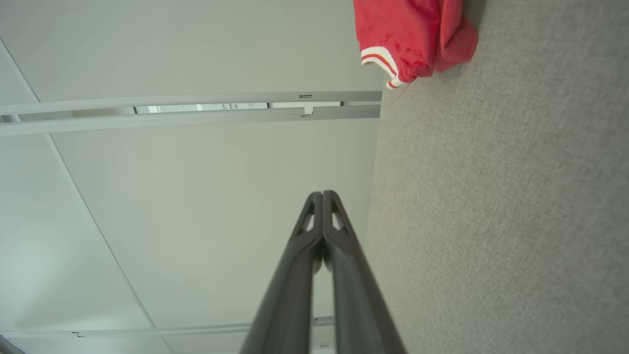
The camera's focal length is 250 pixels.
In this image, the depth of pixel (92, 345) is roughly 118.0 centimeters.
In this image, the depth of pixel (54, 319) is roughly 107.4 centimeters.
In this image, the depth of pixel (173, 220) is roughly 86.3 centimeters.
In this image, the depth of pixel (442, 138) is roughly 22.2 centimeters.
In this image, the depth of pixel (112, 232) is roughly 86.6 centimeters.
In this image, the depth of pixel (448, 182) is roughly 21.6 centimeters.
